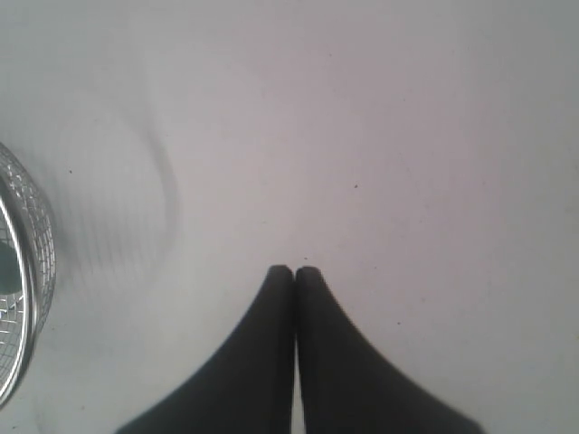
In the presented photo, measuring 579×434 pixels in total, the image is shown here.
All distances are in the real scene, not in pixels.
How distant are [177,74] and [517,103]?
169 mm

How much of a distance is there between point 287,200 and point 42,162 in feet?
0.49

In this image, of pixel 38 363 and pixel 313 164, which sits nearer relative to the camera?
pixel 313 164

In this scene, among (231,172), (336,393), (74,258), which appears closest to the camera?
(336,393)

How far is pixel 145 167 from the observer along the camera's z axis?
0.825ft

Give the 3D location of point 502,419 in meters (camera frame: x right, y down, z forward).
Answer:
(0.108, 0.114, 0.228)

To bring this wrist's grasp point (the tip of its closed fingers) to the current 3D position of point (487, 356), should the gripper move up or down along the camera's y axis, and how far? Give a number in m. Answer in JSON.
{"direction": "down", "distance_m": 0.047}

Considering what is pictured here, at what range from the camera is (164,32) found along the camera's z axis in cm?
23.8

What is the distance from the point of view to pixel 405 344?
233 millimetres

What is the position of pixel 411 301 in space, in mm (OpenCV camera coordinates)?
(63, 54, 230)

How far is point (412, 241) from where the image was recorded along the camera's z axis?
22.5cm

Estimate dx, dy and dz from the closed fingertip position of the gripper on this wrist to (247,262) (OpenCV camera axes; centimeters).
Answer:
(-2.4, 0.3, 12.6)

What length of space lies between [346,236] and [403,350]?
6.6 centimetres

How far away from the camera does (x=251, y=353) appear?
7.8 cm

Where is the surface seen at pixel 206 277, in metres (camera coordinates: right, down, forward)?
(-0.046, 0.046, 0.253)

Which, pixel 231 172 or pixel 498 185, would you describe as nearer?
pixel 498 185

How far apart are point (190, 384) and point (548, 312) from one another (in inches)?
8.07

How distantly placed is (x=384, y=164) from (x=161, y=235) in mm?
131

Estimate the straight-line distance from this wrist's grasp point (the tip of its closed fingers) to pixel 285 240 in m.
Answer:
0.12

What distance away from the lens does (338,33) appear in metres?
0.22

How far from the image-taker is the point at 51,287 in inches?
10.11

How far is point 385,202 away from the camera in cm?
22.6

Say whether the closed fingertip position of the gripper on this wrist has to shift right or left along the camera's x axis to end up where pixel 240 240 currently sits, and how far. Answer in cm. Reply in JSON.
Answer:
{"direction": "left", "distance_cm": 2.8}

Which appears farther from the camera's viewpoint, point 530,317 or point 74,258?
point 74,258

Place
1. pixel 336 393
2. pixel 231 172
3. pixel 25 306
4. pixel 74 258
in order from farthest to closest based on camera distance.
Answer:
pixel 74 258 → pixel 231 172 → pixel 25 306 → pixel 336 393

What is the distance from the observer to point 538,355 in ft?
0.72

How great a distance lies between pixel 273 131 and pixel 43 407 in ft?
0.77
